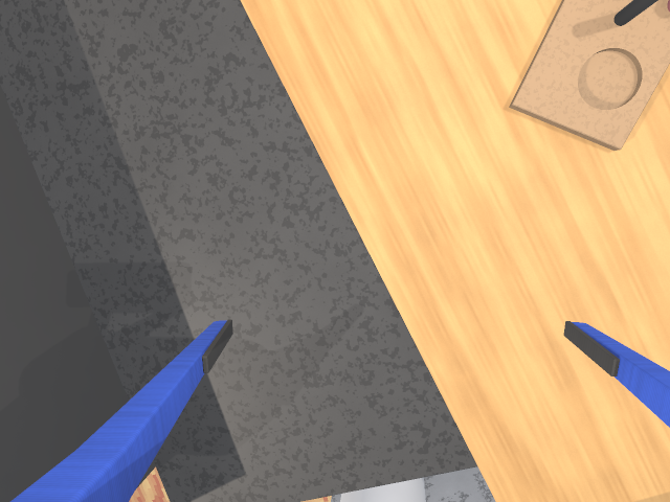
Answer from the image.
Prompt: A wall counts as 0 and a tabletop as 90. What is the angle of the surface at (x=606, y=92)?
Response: 90 deg.

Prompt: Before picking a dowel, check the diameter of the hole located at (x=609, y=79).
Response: 34 millimeters.

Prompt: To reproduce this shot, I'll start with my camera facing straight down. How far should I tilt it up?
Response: 12 deg.

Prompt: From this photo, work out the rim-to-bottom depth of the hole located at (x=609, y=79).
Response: 5 millimeters.

